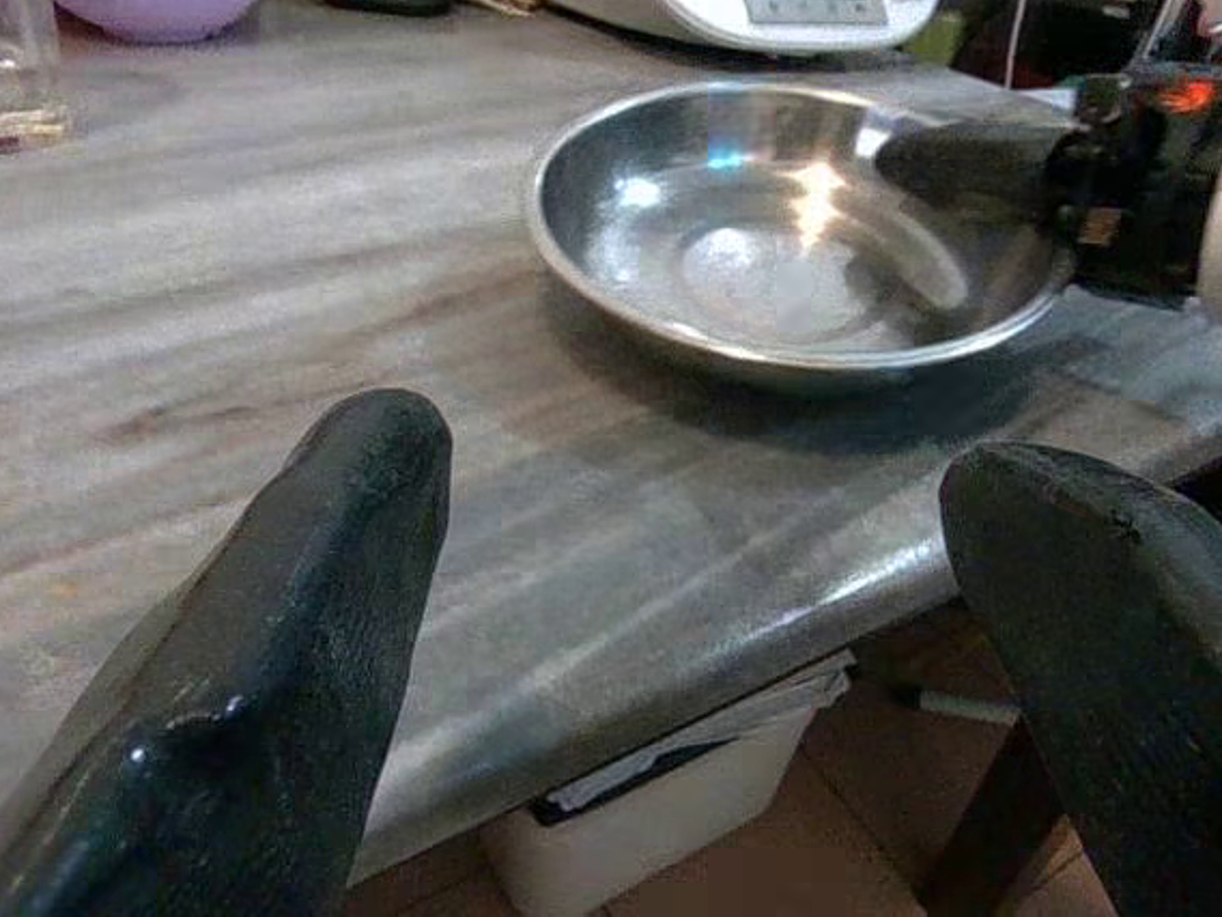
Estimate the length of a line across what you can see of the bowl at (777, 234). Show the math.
True size ≈ 15.0 cm
Endpoints: (528, 199), (1071, 277)
Apparent size = √((1071 − 528)² + (277 − 199)²) = 549 px
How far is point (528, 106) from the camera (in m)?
0.446
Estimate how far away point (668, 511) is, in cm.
19.7
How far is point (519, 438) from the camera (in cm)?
21.4
